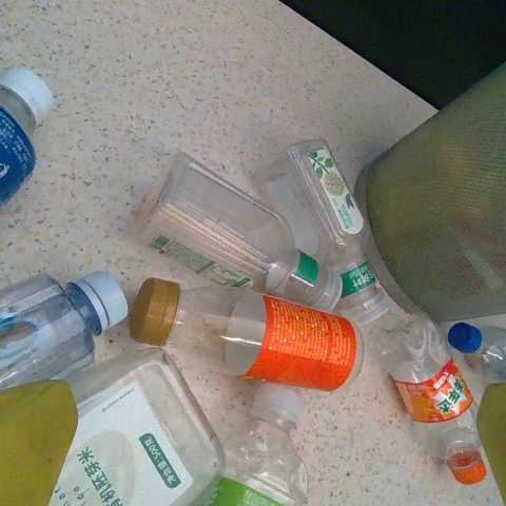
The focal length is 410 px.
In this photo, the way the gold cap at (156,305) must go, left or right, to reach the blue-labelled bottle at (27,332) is left.
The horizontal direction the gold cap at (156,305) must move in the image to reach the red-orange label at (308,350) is right.
